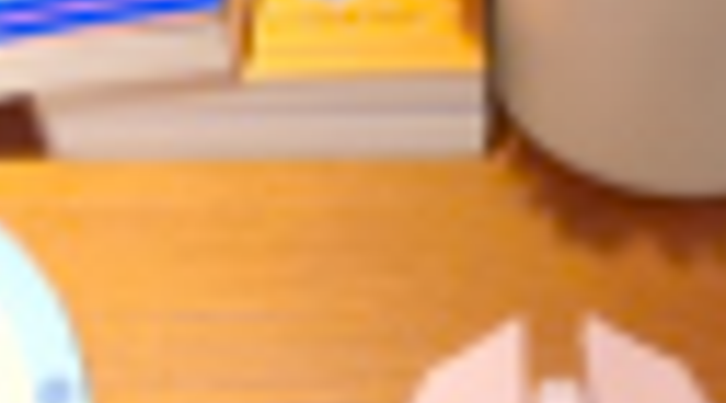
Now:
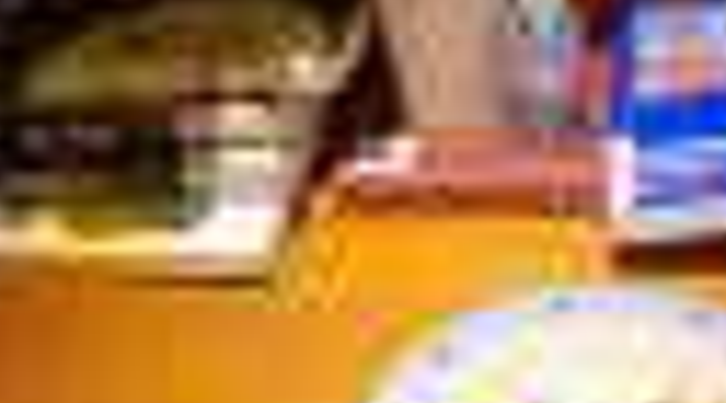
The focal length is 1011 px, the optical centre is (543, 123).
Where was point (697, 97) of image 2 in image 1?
out of view
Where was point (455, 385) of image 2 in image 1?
out of view
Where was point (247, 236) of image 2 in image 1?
out of view
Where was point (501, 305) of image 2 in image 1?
out of view
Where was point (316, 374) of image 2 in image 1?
out of view
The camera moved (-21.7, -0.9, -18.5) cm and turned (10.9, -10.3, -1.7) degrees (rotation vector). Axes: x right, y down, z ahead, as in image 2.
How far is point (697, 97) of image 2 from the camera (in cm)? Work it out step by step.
Same point in image 1: out of view, so can't triangulate
Depth by eye ≈ 56.5 cm
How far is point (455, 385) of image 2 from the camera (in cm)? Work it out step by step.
Same point in image 1: out of view, so can't triangulate
Depth by eye ≈ 47.2 cm
